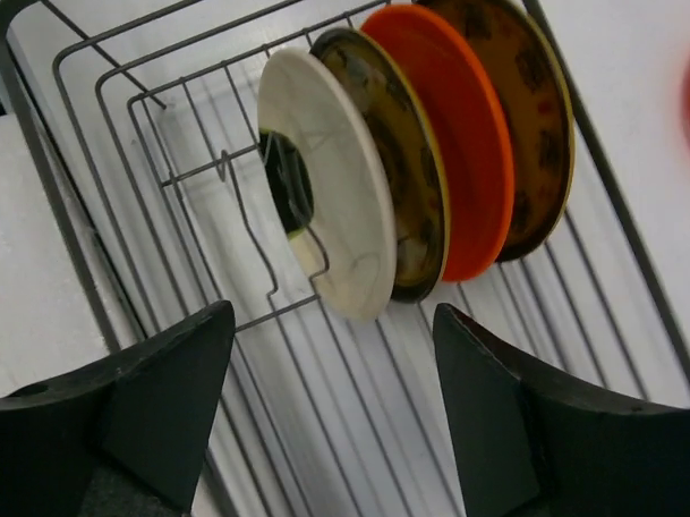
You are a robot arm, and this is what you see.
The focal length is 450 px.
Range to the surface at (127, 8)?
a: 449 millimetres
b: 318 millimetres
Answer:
b
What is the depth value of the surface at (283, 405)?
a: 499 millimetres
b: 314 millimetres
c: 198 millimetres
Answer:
b
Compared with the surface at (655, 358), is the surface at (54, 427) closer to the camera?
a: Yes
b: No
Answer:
a
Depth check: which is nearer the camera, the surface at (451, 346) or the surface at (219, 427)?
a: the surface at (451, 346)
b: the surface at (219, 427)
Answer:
a
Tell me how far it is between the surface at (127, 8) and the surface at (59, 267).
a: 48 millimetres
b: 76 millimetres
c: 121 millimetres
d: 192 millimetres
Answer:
d
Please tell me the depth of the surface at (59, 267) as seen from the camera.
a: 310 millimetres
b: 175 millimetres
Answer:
a
